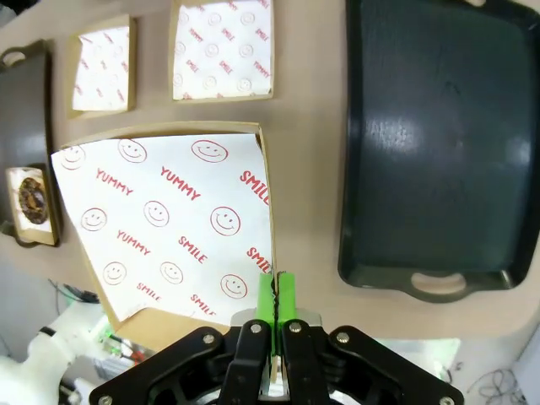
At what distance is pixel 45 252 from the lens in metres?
0.518

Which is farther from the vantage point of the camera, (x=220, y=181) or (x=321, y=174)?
(x=321, y=174)

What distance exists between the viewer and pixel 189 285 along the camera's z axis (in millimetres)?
175

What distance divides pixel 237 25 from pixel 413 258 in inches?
14.70

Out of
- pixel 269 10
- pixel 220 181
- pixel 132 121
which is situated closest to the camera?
pixel 220 181

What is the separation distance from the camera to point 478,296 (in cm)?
37.3

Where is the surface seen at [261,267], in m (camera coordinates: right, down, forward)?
(-0.006, 0.031, 0.161)

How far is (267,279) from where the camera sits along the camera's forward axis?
136 mm

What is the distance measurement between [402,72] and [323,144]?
132mm

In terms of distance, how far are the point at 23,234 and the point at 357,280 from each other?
633mm

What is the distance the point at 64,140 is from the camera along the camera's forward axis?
0.429 metres

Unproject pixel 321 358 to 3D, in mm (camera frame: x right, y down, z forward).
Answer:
(16, 51, 96)

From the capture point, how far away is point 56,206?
0.457 metres

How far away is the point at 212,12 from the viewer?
1.074 ft

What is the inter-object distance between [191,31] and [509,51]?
0.414m

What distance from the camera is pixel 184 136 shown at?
0.137 meters

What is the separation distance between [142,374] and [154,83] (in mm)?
389

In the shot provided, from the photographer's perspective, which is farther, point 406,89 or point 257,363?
point 406,89

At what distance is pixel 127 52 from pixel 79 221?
31.1 centimetres

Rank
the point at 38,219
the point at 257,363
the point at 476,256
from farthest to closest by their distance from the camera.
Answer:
the point at 38,219 → the point at 476,256 → the point at 257,363

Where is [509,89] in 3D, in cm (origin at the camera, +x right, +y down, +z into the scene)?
(29.9, -15.2, 28.5)

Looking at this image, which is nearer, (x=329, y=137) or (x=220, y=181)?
(x=220, y=181)

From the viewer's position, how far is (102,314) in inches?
27.06
